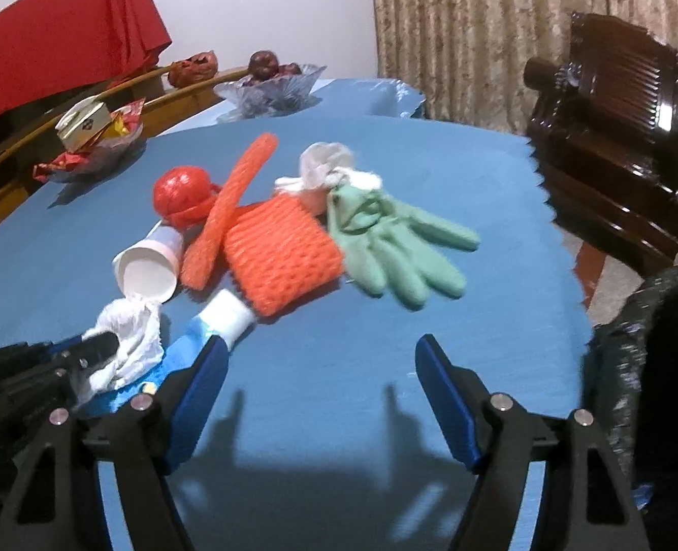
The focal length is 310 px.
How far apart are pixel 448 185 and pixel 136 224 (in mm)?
369

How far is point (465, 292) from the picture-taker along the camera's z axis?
0.20 metres

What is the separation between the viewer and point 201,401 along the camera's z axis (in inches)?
3.12

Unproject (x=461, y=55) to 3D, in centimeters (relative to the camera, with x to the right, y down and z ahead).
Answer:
(85.6, -146.4, 159.4)

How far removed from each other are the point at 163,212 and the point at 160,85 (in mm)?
1608

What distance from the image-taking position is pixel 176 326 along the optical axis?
0.666ft

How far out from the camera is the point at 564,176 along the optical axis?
0.90 m

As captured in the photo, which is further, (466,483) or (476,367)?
(476,367)

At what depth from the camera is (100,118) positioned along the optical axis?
442 mm

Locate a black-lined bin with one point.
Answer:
[650, 361]

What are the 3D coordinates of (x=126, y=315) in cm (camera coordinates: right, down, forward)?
(-14.0, 2.8, 17.1)

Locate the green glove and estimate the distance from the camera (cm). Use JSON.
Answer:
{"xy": [397, 245], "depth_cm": 21.7}

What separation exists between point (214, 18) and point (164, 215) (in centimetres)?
175.5

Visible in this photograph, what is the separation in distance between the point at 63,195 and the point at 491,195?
833 mm

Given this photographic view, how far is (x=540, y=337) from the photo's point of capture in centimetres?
17.0

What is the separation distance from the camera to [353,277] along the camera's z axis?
22.0 centimetres

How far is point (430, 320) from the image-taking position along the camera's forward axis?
19.1 cm

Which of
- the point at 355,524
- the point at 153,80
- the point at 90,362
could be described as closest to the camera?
the point at 355,524

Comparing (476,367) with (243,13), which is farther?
(243,13)
